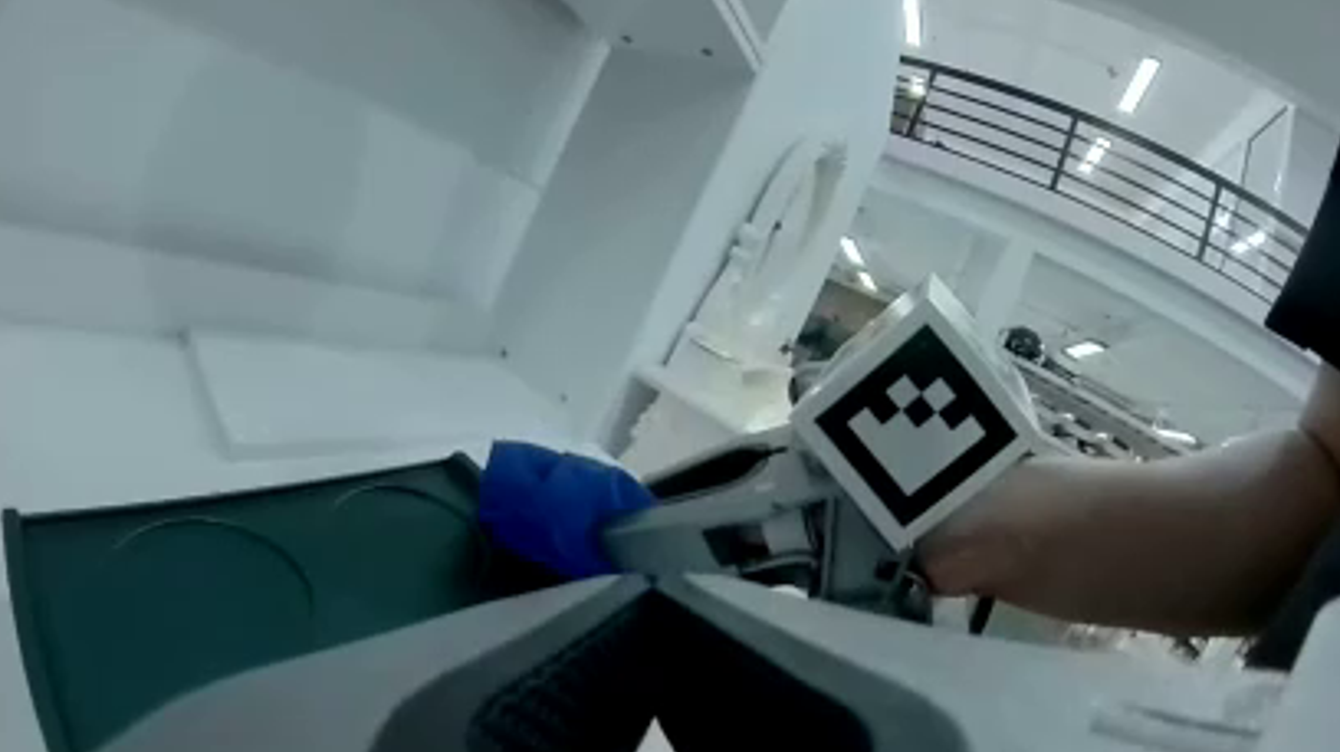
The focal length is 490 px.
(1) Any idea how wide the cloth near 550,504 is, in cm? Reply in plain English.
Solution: Side to side, the width of the cloth near 550,504 is about 6.6 cm.
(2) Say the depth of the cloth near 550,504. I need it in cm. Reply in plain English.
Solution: The cloth near 550,504 sits 23.0 cm from the camera.
